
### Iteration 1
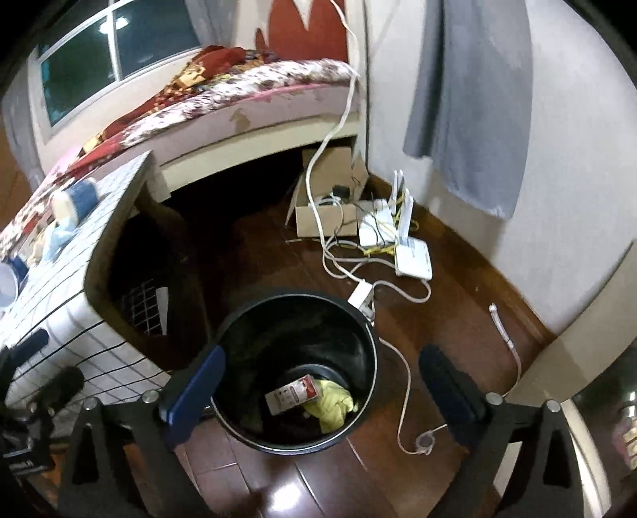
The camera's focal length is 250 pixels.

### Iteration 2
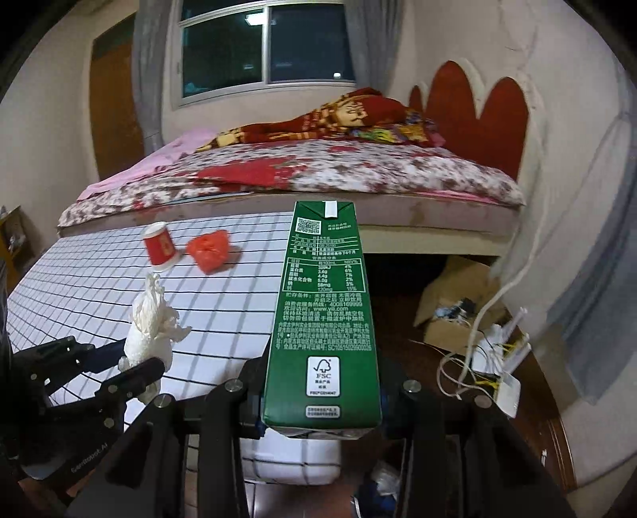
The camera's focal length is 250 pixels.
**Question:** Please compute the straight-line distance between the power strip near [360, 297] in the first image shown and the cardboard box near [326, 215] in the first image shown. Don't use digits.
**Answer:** Thirty-one centimetres

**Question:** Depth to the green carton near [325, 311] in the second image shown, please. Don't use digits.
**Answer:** Nine centimetres

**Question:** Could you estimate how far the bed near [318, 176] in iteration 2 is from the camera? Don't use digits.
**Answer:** Sixty-one centimetres

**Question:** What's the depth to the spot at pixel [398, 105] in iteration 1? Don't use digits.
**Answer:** Sixty-four centimetres

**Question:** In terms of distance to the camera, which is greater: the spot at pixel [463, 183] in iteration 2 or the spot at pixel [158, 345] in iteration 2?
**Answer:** The spot at pixel [463, 183] in iteration 2

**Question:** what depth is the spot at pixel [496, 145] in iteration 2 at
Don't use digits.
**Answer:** Sixty-nine centimetres

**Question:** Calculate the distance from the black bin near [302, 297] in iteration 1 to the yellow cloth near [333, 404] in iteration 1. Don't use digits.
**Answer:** Twenty-three centimetres

